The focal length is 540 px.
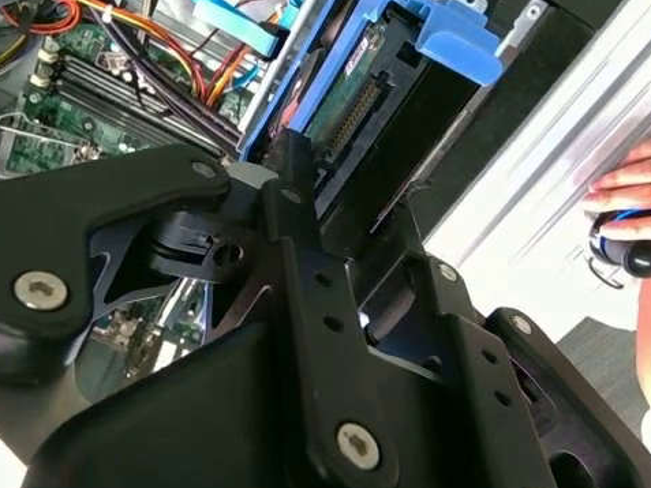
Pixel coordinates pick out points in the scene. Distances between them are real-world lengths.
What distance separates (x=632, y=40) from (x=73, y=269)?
42.5 cm

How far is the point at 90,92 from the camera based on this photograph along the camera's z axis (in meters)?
0.38

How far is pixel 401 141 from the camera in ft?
0.44

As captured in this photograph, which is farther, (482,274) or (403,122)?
(482,274)

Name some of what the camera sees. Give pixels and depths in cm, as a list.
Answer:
- disk (352,82): 13.5 cm

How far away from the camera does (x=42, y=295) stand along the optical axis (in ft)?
0.22

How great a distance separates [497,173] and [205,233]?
1.224ft

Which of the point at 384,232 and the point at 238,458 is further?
the point at 384,232

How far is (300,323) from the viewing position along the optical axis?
79 millimetres

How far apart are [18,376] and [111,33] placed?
0.929 ft

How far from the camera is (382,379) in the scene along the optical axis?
0.288 feet

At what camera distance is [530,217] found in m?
0.46

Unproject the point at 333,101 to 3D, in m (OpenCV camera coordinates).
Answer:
(0.002, -0.037, 0.141)

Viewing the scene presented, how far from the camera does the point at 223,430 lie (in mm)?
67

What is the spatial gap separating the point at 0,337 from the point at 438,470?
6.0 cm

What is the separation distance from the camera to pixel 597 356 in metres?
1.72

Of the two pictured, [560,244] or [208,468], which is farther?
[560,244]

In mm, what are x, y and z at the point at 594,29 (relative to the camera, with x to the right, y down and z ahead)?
(104, -84, 213)
